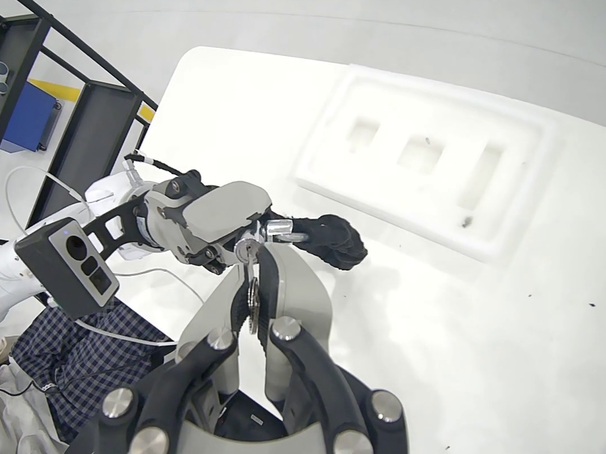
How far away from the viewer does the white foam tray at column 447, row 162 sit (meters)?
0.370

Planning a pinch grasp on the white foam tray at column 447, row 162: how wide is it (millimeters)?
221

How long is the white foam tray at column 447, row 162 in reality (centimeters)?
31.6

